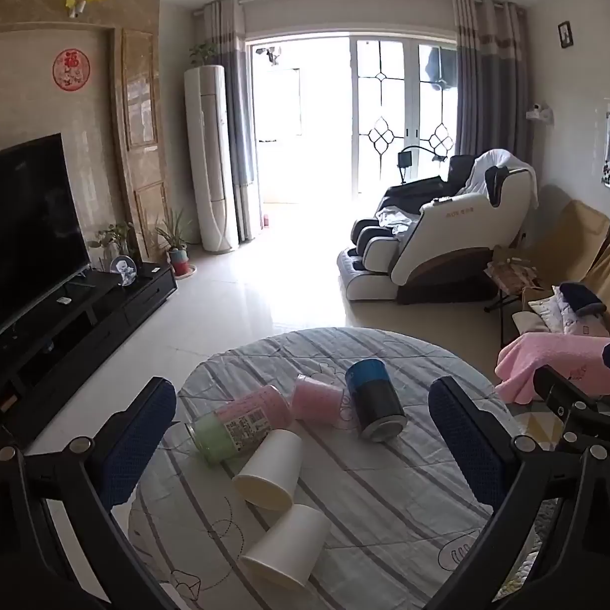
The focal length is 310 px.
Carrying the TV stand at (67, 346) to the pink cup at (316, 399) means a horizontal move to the right in the frame.
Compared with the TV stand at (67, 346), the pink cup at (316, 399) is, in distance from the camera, closer.
